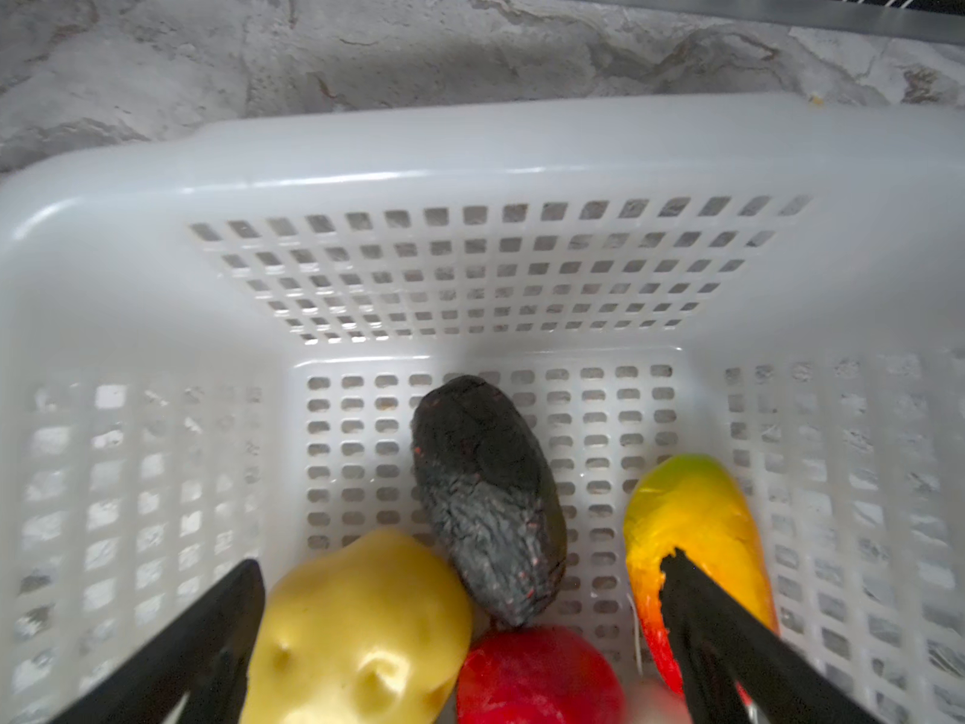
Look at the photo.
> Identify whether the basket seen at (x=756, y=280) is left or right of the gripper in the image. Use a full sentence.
To bring the tool in line with the basket seen at (x=756, y=280), nudge it right.
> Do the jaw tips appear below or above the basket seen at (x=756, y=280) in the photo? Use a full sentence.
The jaw tips appear below the basket seen at (x=756, y=280) in the photo.
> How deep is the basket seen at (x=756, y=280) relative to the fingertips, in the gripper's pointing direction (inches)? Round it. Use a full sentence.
The axial distance from the jaws to the basket seen at (x=756, y=280) is 3 in.
